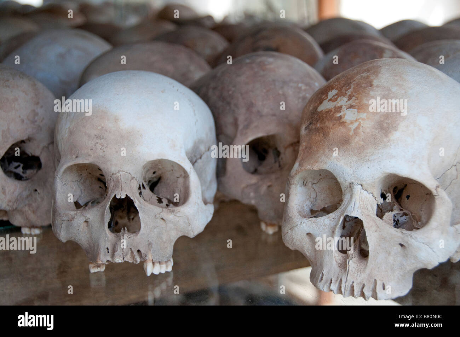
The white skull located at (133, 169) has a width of 13.4 centimeters.
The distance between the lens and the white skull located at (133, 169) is 59.2 centimeters.
